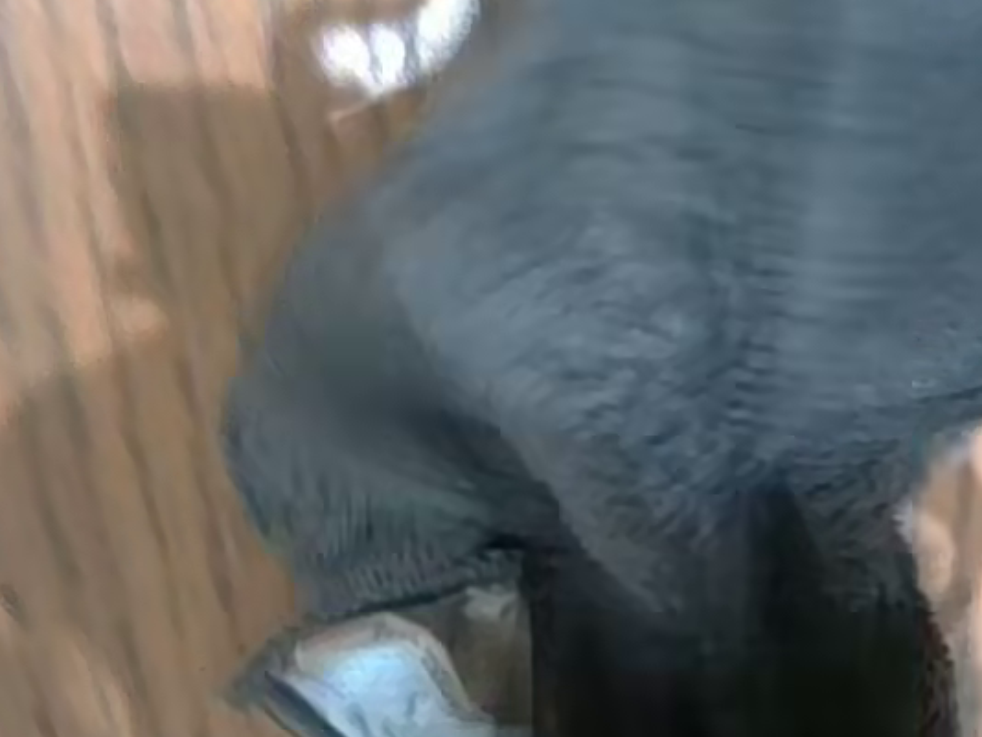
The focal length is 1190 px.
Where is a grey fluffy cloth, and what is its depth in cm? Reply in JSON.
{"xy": [743, 239], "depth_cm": 11.7}
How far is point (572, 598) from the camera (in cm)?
11.7
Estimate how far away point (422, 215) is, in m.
0.118
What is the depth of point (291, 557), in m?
0.138
